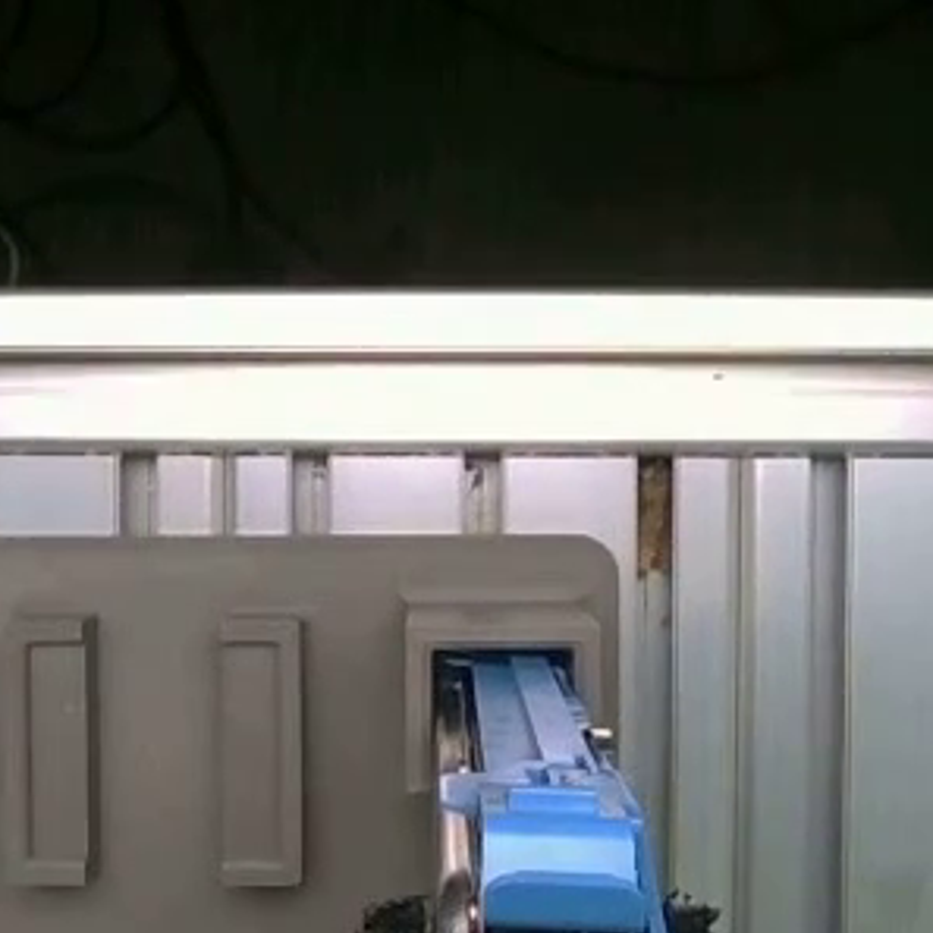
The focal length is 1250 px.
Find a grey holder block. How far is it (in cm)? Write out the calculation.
Pixel: (259, 702)
Edges: (259, 617), (259, 887)
Apparent size = 887 - 617 = 270 px
Actual size ≈ 5.9 cm
Distance = focal length · actual size / apparent size = 1250 · 5.9 / 270 = 27.3 cm
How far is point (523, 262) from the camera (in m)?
1.13
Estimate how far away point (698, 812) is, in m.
0.29
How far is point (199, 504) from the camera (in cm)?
28.8
